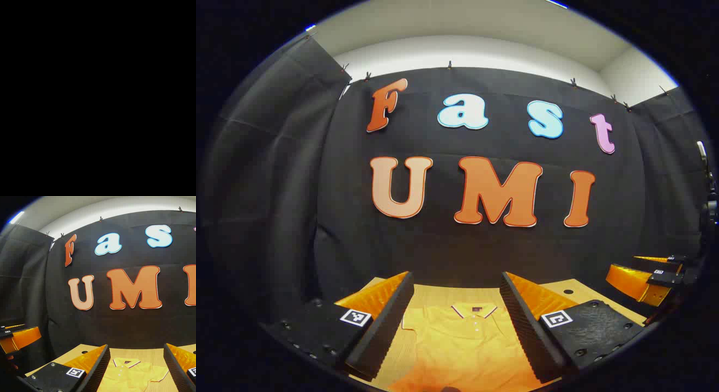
Q1. Pixel <68, 304> and pixel <166, 223>: which of them is farther from the lens?
A1. pixel <68, 304>

Q2. Is the distance from the camera to pixel <126, 247> smaller than the distance from the camera to pixel <59, 292>? Answer yes or no.
A2. yes

Q3. Distance of pixel <106, 267> from the lens, in cm?
A3. 74.8cm from the camera.

Q4. Give me the depth of pixel <130, 274>. [cm]
A4. Close to 65.9cm.

Q5. What's the distance to pixel <185, 328> from the camera position, in cm?
A5. Roughly 49.5cm.

